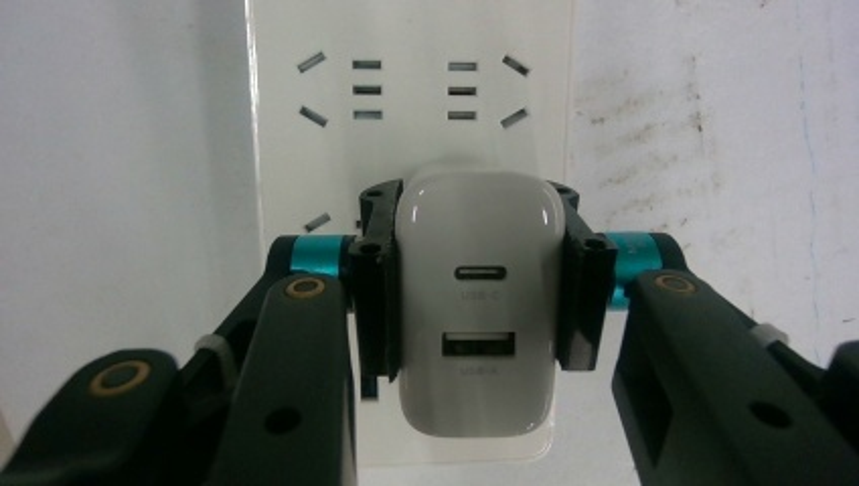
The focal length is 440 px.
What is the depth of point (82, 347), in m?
0.152
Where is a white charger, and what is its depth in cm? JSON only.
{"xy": [479, 215], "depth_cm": 8.6}
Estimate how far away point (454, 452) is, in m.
0.128
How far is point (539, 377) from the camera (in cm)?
9.3
